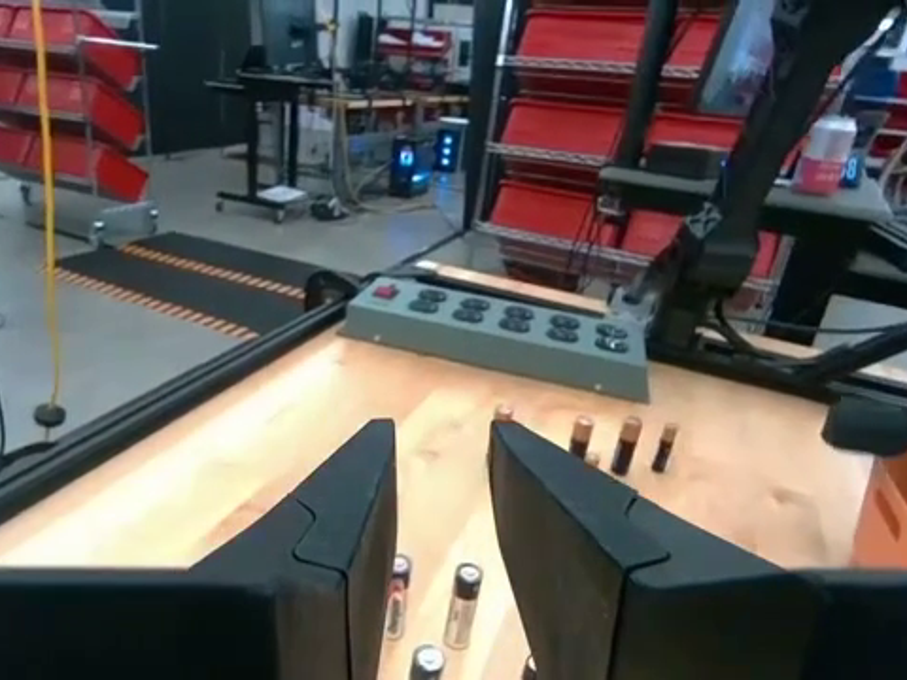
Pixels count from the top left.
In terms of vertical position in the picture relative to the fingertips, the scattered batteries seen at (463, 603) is further down.
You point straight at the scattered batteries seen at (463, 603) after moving 2.7 cm right and 18.3 cm down.
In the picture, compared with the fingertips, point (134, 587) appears lower.
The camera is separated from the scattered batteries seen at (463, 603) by 32.3 cm.
